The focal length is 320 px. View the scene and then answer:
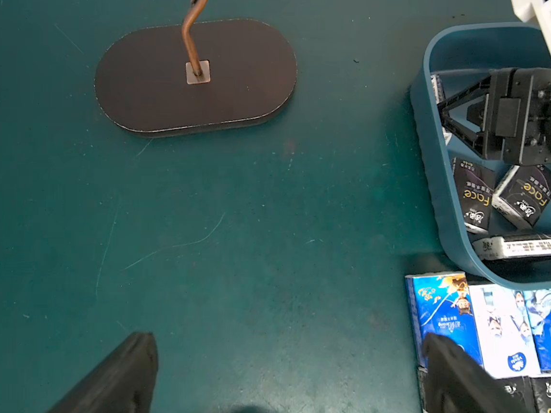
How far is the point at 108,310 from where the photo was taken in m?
0.324

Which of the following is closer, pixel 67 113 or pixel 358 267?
pixel 358 267

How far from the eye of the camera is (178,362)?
1.040 ft

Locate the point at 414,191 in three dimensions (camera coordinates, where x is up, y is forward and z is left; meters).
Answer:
(0.017, 0.340, -0.149)

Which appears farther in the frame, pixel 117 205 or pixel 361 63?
pixel 361 63

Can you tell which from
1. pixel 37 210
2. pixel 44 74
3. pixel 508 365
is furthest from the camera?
pixel 44 74

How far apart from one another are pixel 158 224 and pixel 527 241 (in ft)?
1.144

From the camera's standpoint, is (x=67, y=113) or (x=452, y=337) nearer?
(x=452, y=337)

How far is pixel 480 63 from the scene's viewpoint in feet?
1.130

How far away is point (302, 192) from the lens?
340 mm

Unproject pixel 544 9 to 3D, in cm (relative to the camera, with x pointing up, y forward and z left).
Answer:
(12.5, 20.0, -18.3)

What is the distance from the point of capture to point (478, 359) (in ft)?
0.952

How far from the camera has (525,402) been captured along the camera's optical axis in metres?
0.287

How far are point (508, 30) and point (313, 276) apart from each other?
0.998ft

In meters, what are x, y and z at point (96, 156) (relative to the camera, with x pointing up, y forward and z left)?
(0.051, 0.346, 0.188)

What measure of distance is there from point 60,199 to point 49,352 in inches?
5.23

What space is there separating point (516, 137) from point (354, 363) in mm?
228

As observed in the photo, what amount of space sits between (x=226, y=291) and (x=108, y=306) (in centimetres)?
11.1

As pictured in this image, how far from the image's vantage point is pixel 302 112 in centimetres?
35.4

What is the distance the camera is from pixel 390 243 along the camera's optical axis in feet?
1.090

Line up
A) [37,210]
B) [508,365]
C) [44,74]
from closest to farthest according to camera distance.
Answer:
[508,365], [37,210], [44,74]

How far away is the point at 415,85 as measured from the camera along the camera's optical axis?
0.329 meters
